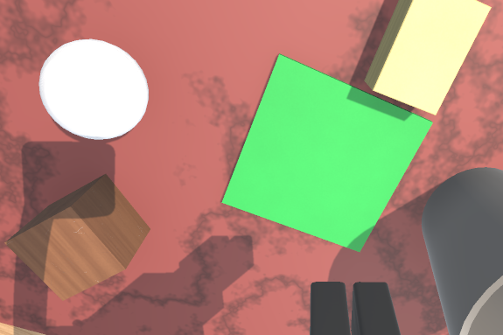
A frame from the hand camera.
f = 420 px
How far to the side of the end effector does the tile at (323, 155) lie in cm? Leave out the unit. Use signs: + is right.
-0.5
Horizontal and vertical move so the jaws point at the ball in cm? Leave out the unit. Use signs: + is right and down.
-9.7, -5.1
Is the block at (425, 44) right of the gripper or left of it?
right
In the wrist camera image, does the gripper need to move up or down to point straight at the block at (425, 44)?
up
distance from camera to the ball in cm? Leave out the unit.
16.5
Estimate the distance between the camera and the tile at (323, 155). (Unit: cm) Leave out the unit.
21.9
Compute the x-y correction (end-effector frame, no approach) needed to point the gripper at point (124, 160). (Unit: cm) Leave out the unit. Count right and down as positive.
-11.0, -0.6
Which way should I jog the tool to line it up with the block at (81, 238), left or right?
left
